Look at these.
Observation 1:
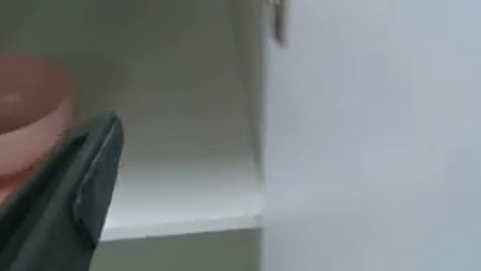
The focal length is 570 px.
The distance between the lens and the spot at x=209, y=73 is 64.5 cm.
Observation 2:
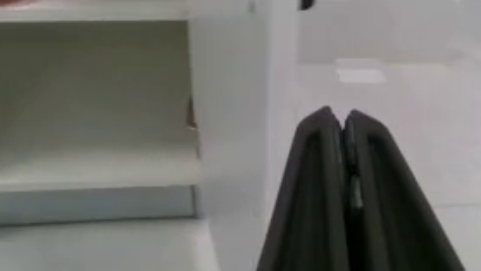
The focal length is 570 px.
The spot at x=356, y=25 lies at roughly 137.5 cm from the camera.
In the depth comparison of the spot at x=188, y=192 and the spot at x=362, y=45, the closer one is the spot at x=188, y=192.
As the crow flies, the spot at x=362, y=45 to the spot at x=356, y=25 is 6.1 cm.
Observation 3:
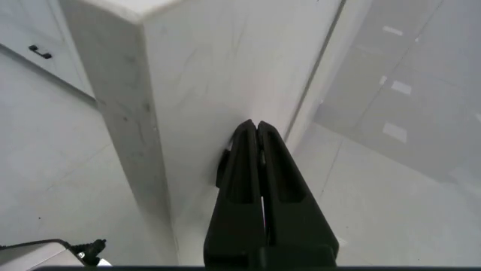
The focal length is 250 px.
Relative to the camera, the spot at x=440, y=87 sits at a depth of 86.0 cm.
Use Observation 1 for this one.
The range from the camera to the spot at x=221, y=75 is 64.3 cm.
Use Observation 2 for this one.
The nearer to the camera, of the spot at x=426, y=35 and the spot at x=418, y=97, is the spot at x=418, y=97.
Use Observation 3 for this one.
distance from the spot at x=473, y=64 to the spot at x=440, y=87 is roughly 10.6 cm
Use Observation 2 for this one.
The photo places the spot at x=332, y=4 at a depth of 133.6 cm.
